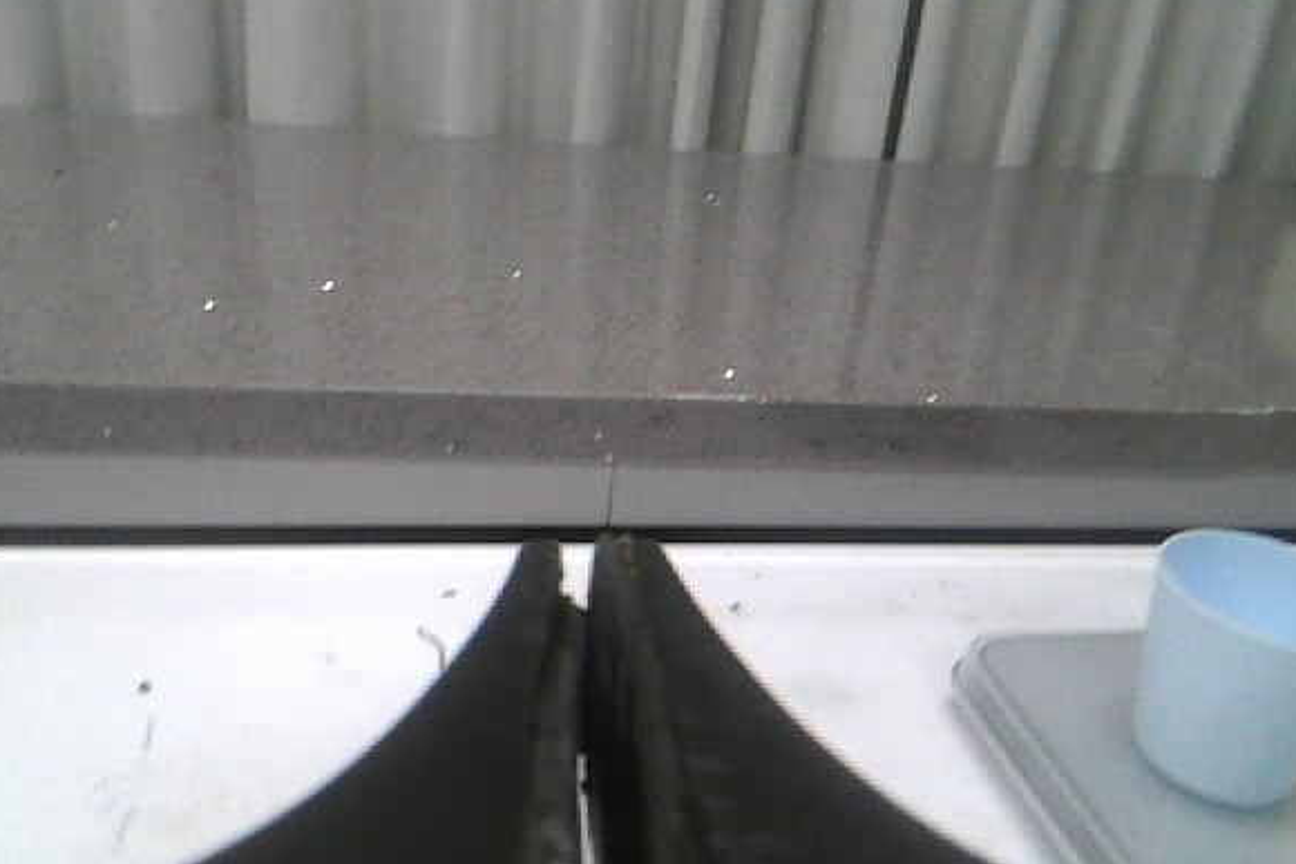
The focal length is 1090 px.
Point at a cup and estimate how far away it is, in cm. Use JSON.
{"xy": [1223, 688], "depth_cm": 38.8}
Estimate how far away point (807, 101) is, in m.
1.222
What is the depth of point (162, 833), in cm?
41.1
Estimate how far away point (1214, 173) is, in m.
1.282
